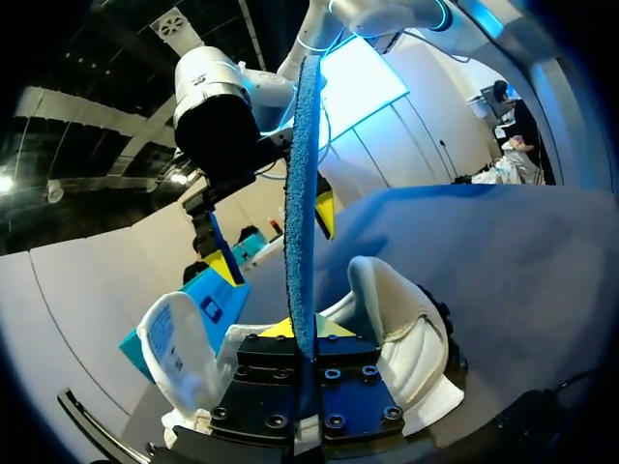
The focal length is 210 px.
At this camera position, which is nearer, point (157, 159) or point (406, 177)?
point (406, 177)

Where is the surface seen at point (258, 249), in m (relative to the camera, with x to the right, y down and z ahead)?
(-0.443, 0.118, 1.811)

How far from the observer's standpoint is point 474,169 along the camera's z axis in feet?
5.965

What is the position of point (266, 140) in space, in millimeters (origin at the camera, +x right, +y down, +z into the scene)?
(-37, -87, 169)

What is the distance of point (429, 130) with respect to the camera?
5.962ft

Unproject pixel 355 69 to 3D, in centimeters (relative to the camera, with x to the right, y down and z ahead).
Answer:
(35.7, -125.9, 112.1)

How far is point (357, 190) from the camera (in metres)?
2.071

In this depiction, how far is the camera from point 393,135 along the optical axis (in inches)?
72.92

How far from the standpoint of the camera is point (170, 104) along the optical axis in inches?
112.79

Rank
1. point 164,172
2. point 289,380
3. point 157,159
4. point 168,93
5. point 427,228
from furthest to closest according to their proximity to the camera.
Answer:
point 164,172, point 157,159, point 168,93, point 427,228, point 289,380

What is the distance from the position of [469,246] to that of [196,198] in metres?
0.322

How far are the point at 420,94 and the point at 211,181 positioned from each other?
8.641 feet

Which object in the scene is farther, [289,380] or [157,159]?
[157,159]

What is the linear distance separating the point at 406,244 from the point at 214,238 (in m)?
0.300

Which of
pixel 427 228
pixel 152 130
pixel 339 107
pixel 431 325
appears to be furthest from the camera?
pixel 152 130

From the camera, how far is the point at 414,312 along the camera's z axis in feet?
0.278

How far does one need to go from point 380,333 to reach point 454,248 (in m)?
0.218

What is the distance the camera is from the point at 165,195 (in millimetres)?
5081

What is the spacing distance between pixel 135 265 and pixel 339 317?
7.964 feet

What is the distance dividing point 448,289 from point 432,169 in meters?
2.318

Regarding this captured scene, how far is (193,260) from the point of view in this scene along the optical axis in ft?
7.419

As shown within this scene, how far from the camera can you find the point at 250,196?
2.284 m

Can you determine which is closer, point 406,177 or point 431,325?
point 431,325
